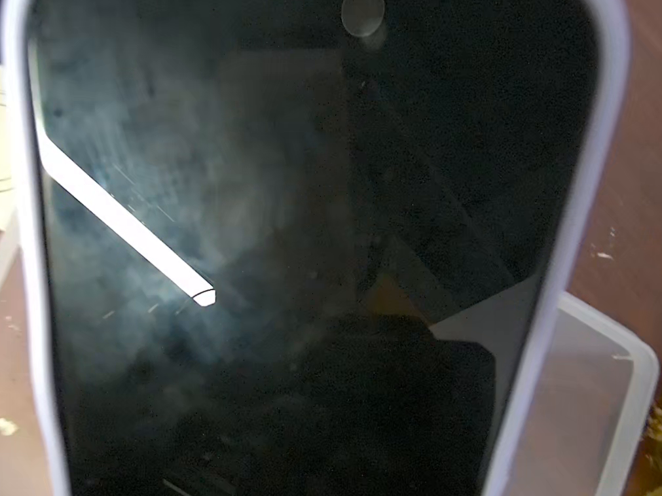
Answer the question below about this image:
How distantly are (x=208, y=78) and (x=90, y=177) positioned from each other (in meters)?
0.020

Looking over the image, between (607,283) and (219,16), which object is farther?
(607,283)

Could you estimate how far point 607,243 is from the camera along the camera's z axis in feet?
1.206

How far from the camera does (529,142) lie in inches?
2.68

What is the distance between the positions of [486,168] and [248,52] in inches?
1.38

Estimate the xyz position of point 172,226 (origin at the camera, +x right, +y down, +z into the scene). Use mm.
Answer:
(-23, -3, 62)

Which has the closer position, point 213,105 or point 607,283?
point 213,105

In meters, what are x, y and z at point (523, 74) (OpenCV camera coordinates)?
(0.023, -0.020, 0.066)

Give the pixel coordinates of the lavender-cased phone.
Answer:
(305, 253)

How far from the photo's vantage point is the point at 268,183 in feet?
0.208

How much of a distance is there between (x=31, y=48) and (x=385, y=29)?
0.147 ft

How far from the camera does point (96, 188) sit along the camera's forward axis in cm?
5.7

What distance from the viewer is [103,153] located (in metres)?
0.057

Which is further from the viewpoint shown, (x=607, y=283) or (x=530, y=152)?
(x=607, y=283)

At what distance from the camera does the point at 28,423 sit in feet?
0.745

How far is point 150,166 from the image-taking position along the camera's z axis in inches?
2.31

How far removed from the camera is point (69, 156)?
0.182ft

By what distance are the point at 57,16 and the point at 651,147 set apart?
424 millimetres
